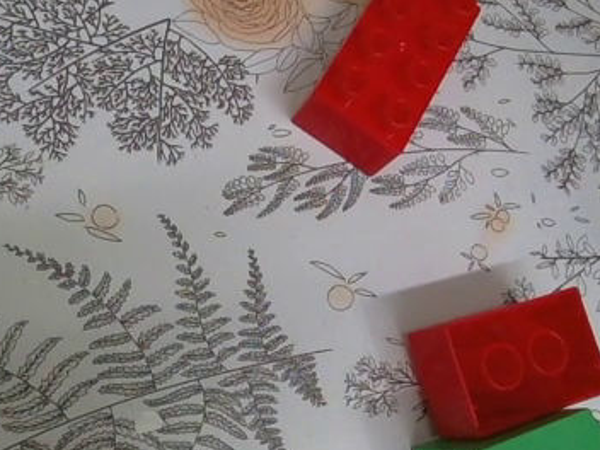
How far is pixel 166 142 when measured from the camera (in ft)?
0.65

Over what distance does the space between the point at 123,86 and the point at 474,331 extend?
123 millimetres

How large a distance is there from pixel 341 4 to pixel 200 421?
14.6 centimetres

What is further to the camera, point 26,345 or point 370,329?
point 370,329

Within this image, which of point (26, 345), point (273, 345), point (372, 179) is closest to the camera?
point (26, 345)

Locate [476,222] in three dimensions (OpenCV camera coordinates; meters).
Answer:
(0.057, 0.000, 0.228)

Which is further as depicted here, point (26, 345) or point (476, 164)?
point (476, 164)

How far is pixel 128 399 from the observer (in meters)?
0.17

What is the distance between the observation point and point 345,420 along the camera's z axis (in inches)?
7.52

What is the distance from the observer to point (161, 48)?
0.673 feet

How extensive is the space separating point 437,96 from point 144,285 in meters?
0.12

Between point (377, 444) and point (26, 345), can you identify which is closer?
point (26, 345)

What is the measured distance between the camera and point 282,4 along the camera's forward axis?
0.23 meters

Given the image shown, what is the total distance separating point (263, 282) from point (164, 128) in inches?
2.14

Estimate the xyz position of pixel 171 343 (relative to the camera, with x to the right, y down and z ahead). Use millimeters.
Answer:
(-36, 33, 179)

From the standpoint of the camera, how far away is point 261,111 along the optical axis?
0.692 feet

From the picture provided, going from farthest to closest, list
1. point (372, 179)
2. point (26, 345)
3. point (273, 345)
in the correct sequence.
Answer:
point (372, 179) → point (273, 345) → point (26, 345)

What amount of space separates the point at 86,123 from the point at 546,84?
16.5cm

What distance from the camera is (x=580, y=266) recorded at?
9.35 inches

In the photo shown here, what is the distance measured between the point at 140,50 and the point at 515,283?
141mm

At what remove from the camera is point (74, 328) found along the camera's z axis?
17.1 cm

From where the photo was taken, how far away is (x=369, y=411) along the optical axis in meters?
0.19

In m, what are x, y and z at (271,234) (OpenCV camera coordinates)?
(-0.009, 0.003, 0.200)
